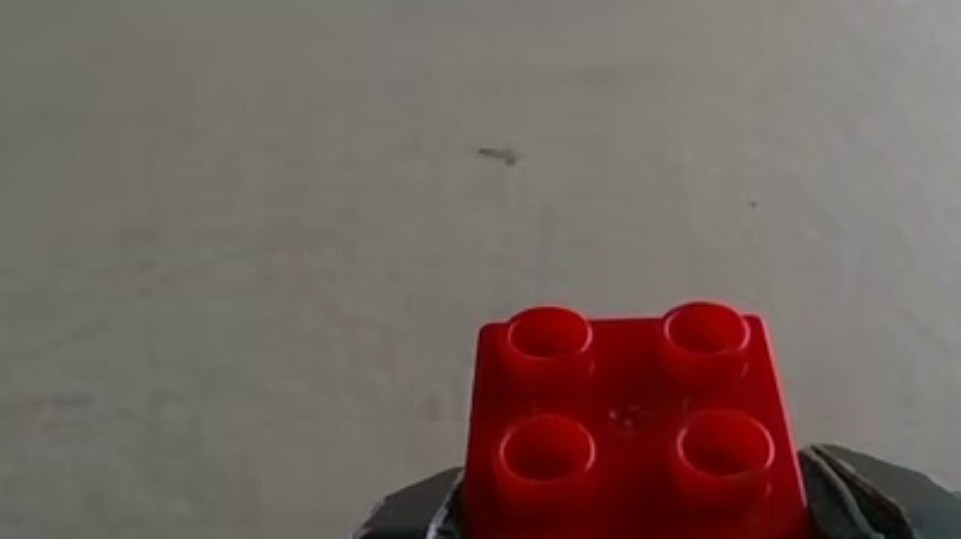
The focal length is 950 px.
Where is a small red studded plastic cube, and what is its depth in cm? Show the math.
Location: (631, 516)
Opposite edges: (471, 530), (804, 520)
Size in pixels = √((804 - 471)² + (530 - 520)²) = 333 px
Actual size ≈ 2.8 cm
Distance from the camera = focal length × actual size / size in pixels = 950 × 2.8 / 333 = 8.0 cm
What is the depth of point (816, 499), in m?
0.082
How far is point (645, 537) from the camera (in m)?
0.080
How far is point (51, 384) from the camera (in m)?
0.148
